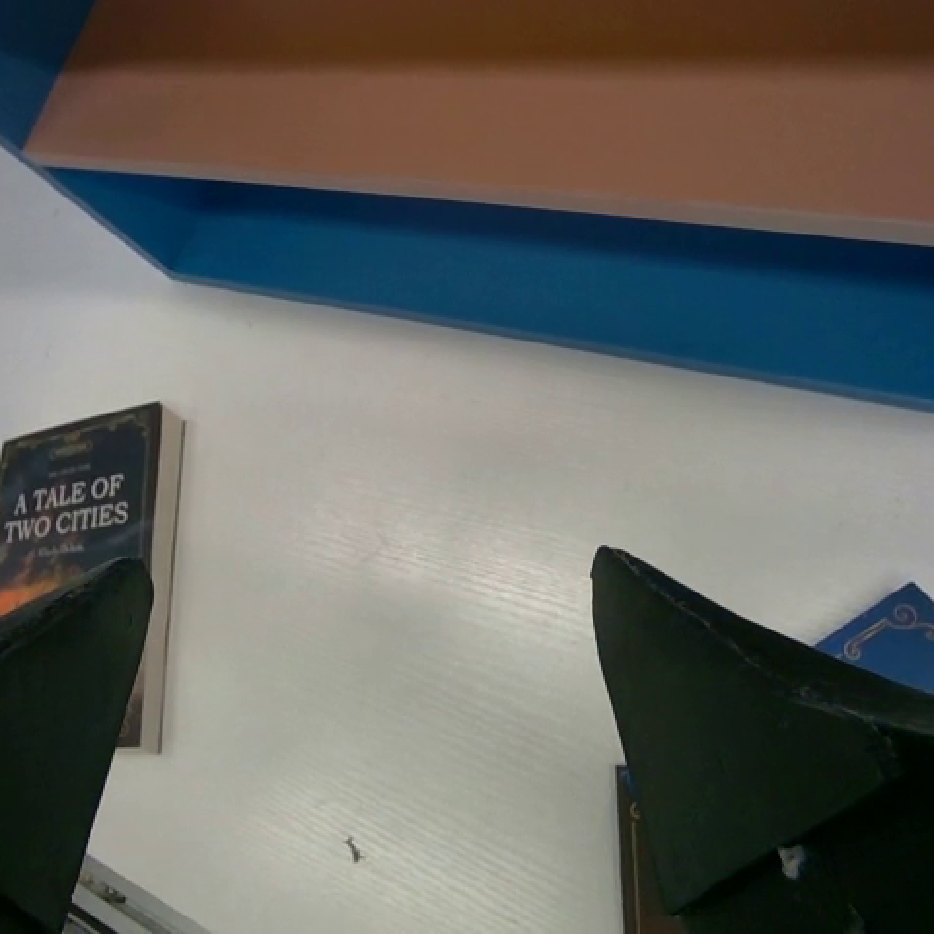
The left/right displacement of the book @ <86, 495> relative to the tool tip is 19.1 centimetres left.
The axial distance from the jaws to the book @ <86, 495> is 22.4 centimetres.
